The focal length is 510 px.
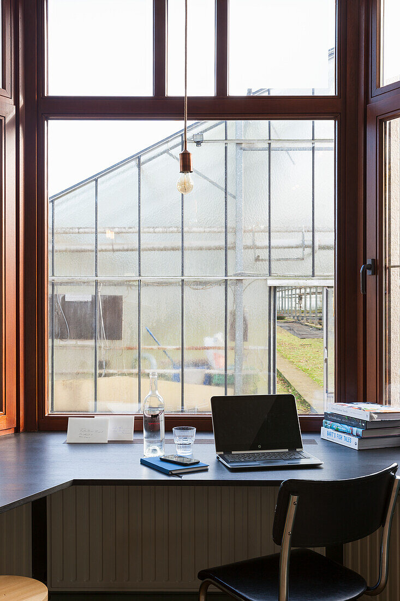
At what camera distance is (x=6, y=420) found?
220 centimetres

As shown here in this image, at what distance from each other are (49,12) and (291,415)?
2.09 metres

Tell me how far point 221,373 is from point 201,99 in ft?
4.17

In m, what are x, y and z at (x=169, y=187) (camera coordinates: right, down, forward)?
(-0.15, -0.54, 2.48)

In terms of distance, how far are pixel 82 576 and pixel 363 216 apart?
6.53ft

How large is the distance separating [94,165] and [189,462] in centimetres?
145

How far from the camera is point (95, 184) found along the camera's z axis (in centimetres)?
243

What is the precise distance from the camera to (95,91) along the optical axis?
238 centimetres

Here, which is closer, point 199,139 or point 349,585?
point 349,585

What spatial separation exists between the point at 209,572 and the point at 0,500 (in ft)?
2.16

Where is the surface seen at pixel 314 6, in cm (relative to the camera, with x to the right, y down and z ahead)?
(53, -135, 237)

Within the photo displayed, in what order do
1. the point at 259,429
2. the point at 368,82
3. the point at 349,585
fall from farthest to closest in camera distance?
the point at 368,82
the point at 259,429
the point at 349,585

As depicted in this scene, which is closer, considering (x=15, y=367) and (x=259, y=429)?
(x=259, y=429)

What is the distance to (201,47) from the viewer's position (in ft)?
7.80

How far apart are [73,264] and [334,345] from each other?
1.27 meters

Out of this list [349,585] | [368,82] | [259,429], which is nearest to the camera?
[349,585]

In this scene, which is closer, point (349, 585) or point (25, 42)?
point (349, 585)

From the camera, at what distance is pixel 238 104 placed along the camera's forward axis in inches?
92.1

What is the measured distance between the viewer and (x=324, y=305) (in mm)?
2420

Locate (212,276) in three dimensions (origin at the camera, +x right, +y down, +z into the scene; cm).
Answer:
(6, -12, 247)

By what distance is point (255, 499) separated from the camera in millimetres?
2213

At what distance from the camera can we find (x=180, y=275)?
8.10 ft

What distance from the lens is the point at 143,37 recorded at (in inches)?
93.6
